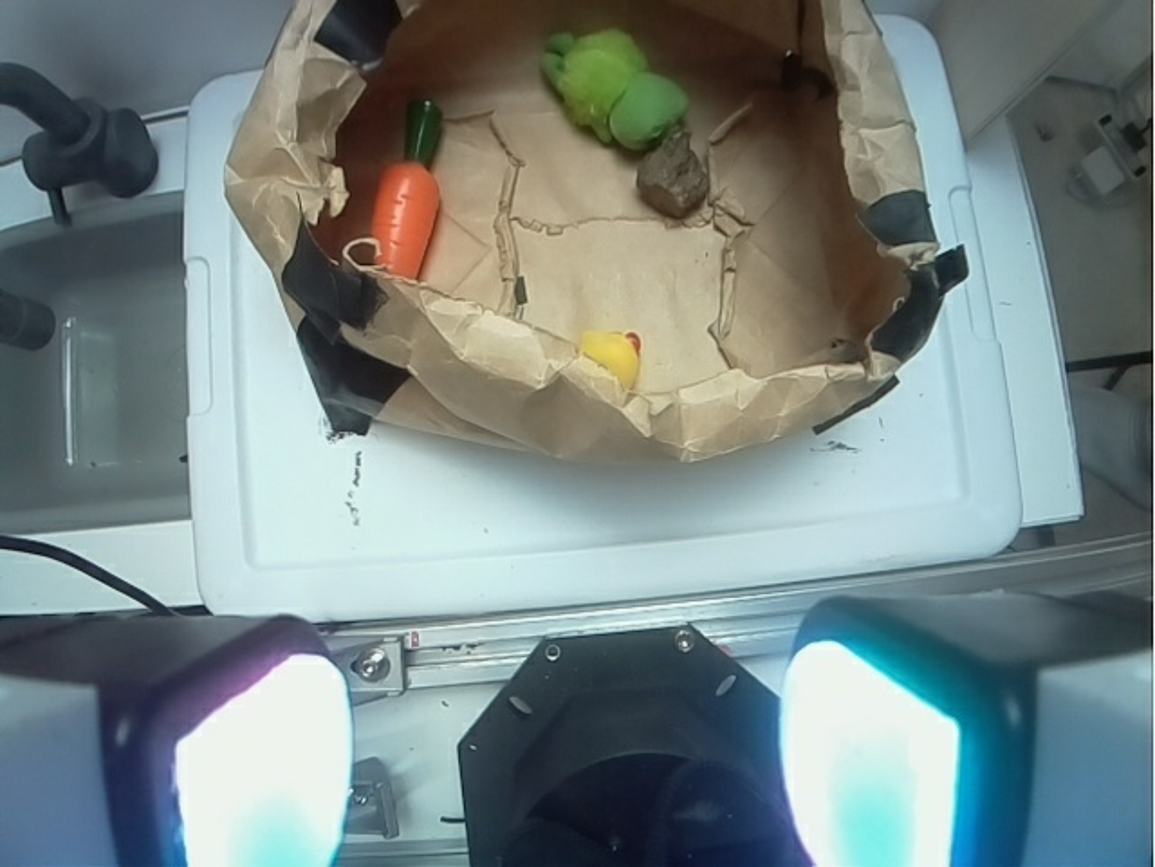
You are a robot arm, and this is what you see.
[INFO] sensor-to-rock distance: 11 inches
[INFO] distance from the white board at (598, 513) to the rock at (674, 177): 7 inches
